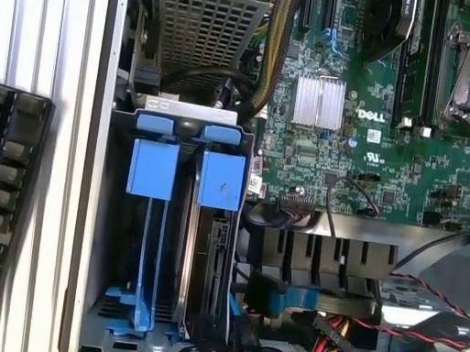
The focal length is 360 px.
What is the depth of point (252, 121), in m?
0.267
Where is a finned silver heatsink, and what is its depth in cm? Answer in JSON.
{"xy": [320, 96], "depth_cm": 31.4}
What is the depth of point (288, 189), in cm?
32.2
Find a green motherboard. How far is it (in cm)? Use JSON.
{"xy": [413, 165], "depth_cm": 33.4}
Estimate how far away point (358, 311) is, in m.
0.221
